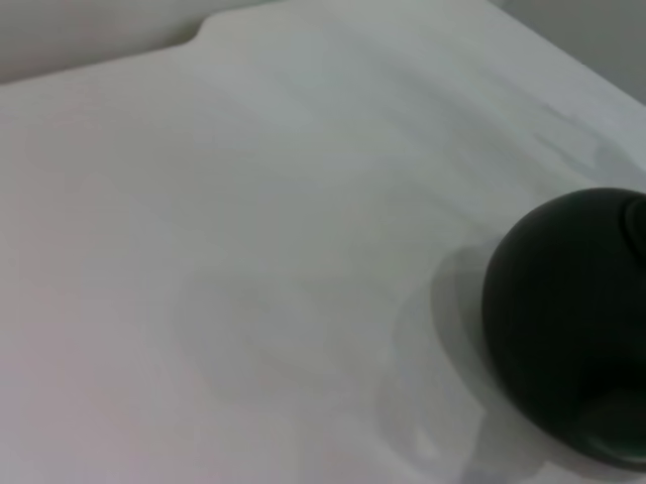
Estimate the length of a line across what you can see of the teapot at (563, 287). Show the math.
Actual size ≈ 11.0 cm
Endpoints: (563, 196), (563, 442)
Apparent size = 442 - 196 = 246 px
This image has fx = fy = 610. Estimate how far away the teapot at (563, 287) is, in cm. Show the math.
Depth = focal length * actual size / apparent size = 610 * 11.0 / 246 = 27.3 cm
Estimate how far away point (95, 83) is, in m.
0.348
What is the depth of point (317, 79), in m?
0.418
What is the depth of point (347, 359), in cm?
27.6
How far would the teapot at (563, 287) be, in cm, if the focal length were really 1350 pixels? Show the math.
Depth = focal length * actual size / apparent size = 1350 * 11.0 / 246 = 60.4 cm
